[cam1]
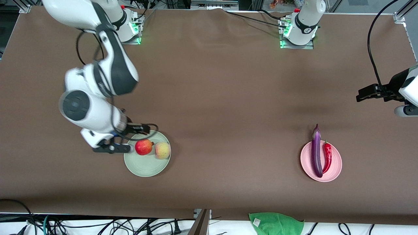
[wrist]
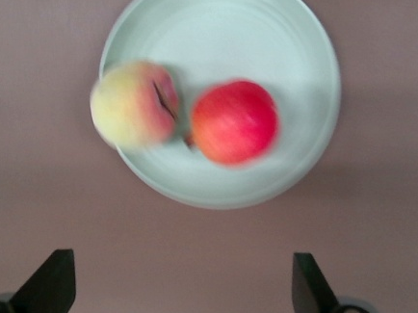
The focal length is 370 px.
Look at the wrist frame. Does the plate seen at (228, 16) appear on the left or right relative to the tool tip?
right

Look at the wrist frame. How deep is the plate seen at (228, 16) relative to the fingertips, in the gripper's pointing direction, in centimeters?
21.4

